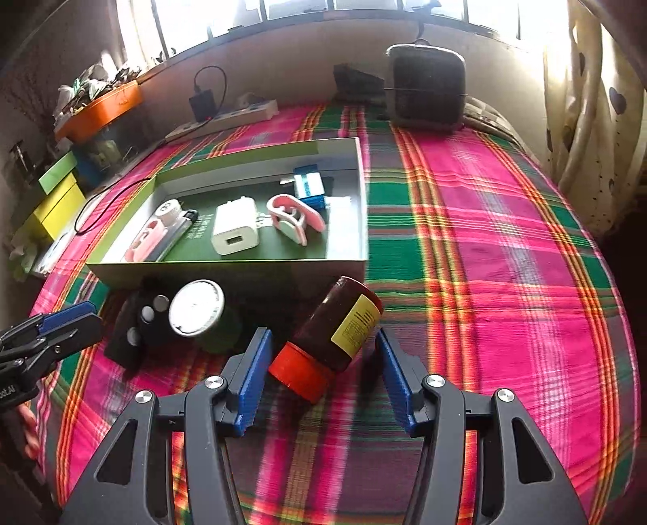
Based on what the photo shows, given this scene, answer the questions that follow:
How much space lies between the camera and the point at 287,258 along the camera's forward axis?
16.9 cm

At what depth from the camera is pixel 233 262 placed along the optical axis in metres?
0.12

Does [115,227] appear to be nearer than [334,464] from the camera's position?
No

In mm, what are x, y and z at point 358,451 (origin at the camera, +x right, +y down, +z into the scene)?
(17, 84, 93)

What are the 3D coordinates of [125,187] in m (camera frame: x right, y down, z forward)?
(-0.368, -0.157, 0.337)

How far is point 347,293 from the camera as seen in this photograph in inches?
4.20

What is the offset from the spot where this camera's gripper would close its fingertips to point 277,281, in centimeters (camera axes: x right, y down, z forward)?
(-2.6, -3.1, 0.6)

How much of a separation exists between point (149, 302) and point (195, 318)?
0.177 ft

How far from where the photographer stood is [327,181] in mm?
220

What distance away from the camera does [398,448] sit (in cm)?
9.1

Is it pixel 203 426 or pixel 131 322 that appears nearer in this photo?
pixel 203 426

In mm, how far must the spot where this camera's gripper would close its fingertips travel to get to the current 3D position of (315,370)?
33

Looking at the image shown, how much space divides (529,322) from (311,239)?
0.16 meters

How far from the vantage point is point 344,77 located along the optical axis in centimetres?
38.7

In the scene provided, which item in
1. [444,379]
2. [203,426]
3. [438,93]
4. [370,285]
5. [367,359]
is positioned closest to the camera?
[203,426]

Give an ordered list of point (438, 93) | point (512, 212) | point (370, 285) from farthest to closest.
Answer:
point (438, 93), point (512, 212), point (370, 285)

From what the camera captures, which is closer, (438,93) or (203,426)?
(203,426)

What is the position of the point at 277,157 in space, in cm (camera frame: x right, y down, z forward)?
(-4.4, -11.2, 22.3)

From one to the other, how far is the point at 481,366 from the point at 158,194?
1.157 feet

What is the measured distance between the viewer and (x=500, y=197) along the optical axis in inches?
7.51

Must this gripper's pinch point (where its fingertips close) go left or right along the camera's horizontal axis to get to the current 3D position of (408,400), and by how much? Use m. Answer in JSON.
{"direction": "right", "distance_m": 0.027}

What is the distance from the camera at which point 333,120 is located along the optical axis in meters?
0.35

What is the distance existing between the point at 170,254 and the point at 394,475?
225 mm

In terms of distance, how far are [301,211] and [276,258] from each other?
0.04 metres

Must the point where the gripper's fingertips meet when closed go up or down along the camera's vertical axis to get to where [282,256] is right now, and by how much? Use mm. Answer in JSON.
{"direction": "up", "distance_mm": 47}

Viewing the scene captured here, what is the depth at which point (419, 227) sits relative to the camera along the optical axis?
0.17 meters

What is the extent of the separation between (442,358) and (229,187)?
24.6 cm
